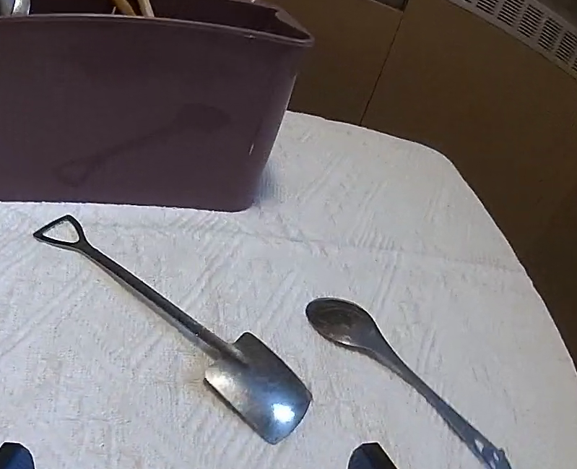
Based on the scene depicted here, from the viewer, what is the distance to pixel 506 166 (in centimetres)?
72.6

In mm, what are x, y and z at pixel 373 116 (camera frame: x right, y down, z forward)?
(148, -201, 729)

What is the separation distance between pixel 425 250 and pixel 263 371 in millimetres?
161

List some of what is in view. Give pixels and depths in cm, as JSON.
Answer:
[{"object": "purple caddy", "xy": [108, 109], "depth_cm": 18.9}]

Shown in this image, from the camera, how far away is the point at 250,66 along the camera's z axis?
194mm

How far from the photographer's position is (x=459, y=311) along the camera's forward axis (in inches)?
10.00

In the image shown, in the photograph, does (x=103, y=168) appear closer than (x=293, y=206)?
Yes

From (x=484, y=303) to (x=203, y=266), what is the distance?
0.182 meters

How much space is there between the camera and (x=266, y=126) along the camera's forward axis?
22.1cm

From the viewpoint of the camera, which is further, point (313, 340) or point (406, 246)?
point (406, 246)

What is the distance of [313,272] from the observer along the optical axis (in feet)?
0.764

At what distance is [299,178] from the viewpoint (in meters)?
0.299

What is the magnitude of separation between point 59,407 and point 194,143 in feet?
0.454

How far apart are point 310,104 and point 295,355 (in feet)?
2.012

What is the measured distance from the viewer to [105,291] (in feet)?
0.593

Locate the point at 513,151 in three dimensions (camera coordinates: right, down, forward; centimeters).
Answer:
(40.1, -16.1, 70.8)

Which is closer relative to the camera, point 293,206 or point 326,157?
point 293,206

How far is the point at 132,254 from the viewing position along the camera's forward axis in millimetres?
202
